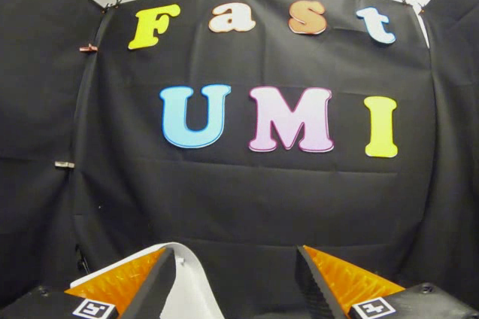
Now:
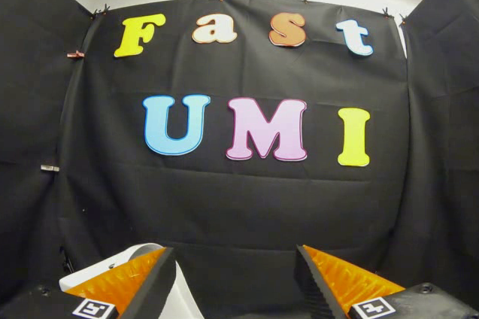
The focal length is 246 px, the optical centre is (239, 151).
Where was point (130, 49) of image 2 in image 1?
[145, 40]
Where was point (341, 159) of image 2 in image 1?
[368, 150]
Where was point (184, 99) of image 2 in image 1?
[203, 89]
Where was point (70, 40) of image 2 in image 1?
[82, 33]
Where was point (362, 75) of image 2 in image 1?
[385, 63]
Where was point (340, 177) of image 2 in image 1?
[367, 169]
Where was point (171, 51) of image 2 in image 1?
[187, 41]
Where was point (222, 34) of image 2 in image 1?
[240, 22]
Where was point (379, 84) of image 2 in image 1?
[403, 72]
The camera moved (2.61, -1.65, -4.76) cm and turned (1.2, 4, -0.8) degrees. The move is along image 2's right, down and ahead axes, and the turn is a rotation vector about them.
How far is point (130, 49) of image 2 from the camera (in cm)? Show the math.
Match in image 1: (145, 40)
Lens distortion: too large to triangulate
Depth by eye ≈ 112.0 cm
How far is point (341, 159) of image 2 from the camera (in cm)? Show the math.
Match in image 1: (368, 150)
Lens distortion: too large to triangulate
Depth by eye ≈ 94.1 cm
